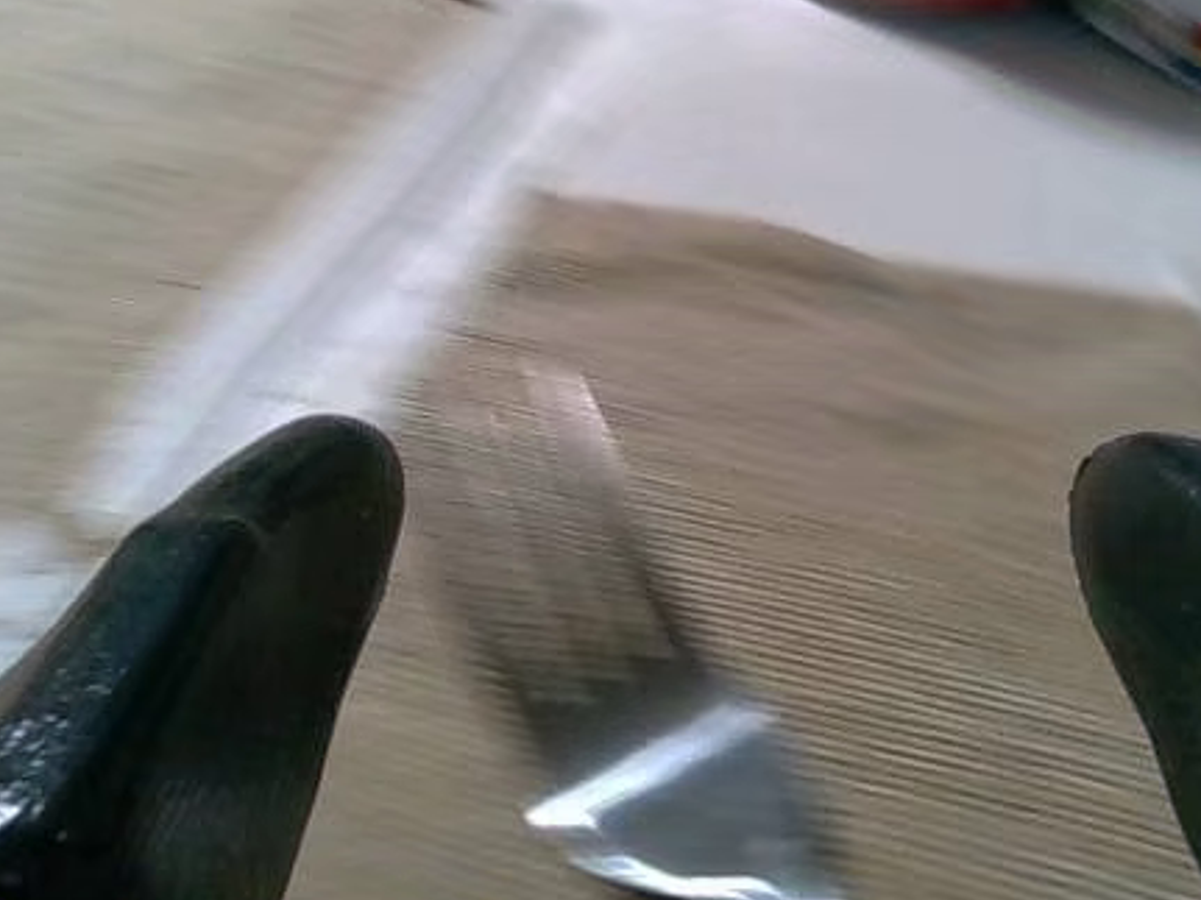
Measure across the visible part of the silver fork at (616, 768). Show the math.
Actual span ≈ 2.8 cm
Endpoints: (527, 819), (746, 696)
Span in pixels = √((746 - 527)² + (819 - 696)²) = 251 px
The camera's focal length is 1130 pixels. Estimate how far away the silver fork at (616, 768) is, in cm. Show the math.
Distance from the camera = focal length × actual span / span in pixels = 1130 × 2.8 / 251 = 12.6 cm
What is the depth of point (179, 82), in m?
0.250
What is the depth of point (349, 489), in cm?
9.3
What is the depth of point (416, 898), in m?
0.113
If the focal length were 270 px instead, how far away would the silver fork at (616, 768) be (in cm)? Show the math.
Distance from the camera = focal length × actual span / span in pixels = 270 × 2.8 / 251 = 3.0 cm
